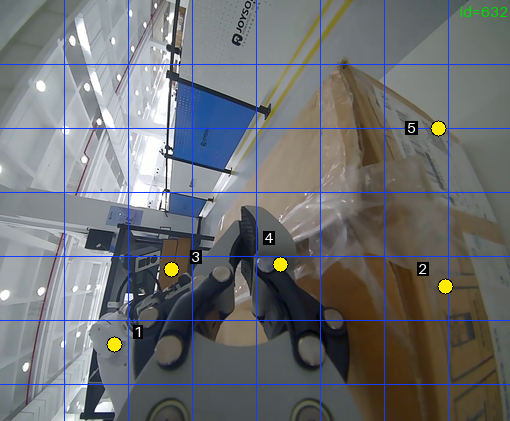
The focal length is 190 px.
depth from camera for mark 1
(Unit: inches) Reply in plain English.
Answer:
Mark 1 is at a depth of 14.1 inches.
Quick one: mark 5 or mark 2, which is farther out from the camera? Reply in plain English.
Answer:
When mark 2 and mark 5 are compared by camera distance, the farther is mark 5.
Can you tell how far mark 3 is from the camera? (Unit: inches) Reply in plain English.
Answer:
The distance between the lens and mark 3 is 34.5 inches.
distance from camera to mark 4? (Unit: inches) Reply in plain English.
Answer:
In this image, the depth of mark 4 is roughly 3.4 inches.
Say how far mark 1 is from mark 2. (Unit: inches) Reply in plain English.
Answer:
The actual distance between mark 1 and mark 2 is close to 19.2 inches.
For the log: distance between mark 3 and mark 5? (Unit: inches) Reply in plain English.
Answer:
Measured in 3D, the distance from mark 3 to mark 5 is 37.2 inches.
